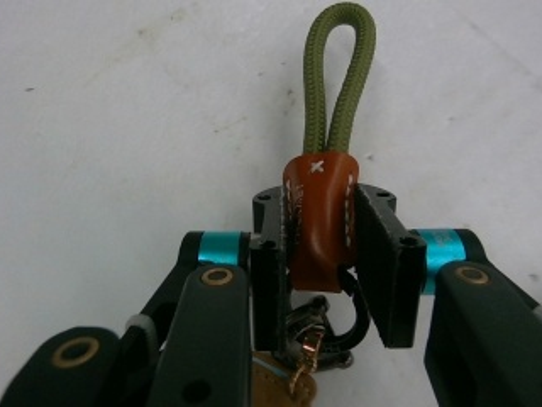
For this photo, is pixel (x=298, y=175) or pixel (x=139, y=92) closer to the camera? Tell me briefly.

Pretty sure it's pixel (x=298, y=175).

what's the real distance pixel (x=429, y=223) to pixel (x=298, y=175)
[millimeters] Tell me briefly.

It's about 59 mm.

What is the depth value of pixel (x=134, y=251)? [millimeters] Tell me briefly.

About 129 mm.

How much distance separates the camera from pixel (x=429, y=223)? [millimeters] Tell me briefly.

129 mm.

Is pixel (x=139, y=102) at less than 300 mm from the camera? Yes or no?

Yes

